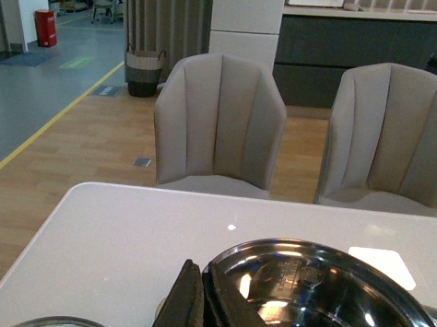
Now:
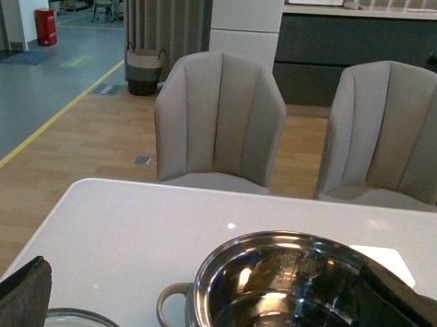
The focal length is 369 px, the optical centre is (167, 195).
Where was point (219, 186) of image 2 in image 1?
[219, 189]
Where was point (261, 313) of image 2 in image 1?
[262, 322]
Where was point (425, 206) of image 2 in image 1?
[426, 210]
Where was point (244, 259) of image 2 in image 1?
[245, 267]
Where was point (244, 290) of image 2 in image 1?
[245, 298]
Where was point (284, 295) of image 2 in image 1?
[285, 303]
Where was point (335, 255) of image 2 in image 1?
[337, 264]
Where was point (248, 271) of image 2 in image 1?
[248, 279]
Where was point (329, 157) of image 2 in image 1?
[330, 159]
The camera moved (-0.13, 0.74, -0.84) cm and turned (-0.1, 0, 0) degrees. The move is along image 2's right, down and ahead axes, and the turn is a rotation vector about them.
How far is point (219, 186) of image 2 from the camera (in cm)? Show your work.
Match in image 1: (219, 189)
Lens distortion: small
Without the rotation = (219, 189) rotated by (0.1, 0, 0) degrees = (219, 188)
Shift in y = 188 - 186 = 2 px, too small to triangulate
Estimated depth ≈ 147.7 cm
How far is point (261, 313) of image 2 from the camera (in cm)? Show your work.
Match in image 1: (262, 322)
Lens distortion: small
Without the rotation = (262, 322) rotated by (0.1, 0, 0) degrees = (262, 321)
Shift in y = 321 - 313 = 8 px, too small to triangulate
Estimated depth ≈ 46.5 cm
